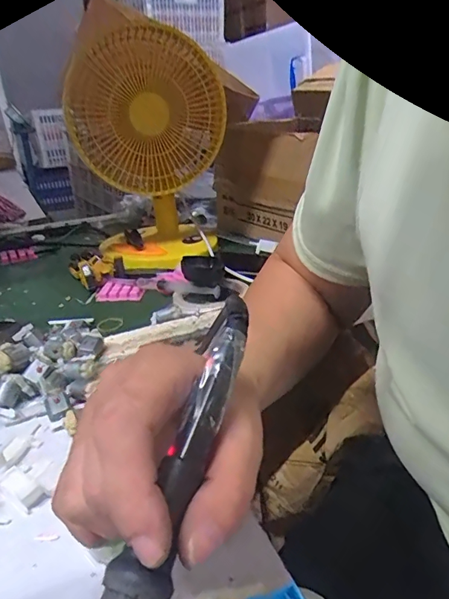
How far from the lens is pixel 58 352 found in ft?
1.430

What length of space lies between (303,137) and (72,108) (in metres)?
0.311

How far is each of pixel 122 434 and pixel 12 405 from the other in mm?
307

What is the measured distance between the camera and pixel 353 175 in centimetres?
28.8

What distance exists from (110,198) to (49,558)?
1624 millimetres

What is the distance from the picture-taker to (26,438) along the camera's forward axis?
0.367 meters

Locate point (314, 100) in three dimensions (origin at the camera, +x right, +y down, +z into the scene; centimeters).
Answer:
(31.9, -70.8, 162.2)

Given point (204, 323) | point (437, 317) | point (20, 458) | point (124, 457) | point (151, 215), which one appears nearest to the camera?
point (124, 457)

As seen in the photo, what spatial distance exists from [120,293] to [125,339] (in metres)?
0.138

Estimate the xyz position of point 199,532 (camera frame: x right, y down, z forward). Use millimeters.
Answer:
(-8, 79, 154)

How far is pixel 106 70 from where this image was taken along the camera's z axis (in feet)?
1.954

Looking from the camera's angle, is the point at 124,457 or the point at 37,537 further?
the point at 37,537

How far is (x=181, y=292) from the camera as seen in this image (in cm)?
58.9

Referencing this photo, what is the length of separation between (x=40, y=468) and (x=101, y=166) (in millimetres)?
413

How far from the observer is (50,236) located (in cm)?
86.3

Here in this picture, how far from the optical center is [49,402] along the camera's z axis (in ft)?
1.267

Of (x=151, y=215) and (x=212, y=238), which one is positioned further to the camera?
(x=151, y=215)

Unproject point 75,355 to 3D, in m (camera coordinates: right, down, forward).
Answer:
(-0.143, 0.054, 0.438)

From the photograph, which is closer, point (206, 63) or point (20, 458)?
point (20, 458)

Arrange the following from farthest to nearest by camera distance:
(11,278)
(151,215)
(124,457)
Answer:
(151,215) > (11,278) > (124,457)

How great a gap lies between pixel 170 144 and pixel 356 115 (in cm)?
42.0

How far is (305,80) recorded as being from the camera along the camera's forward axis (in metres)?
1.660

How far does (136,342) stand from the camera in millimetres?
473
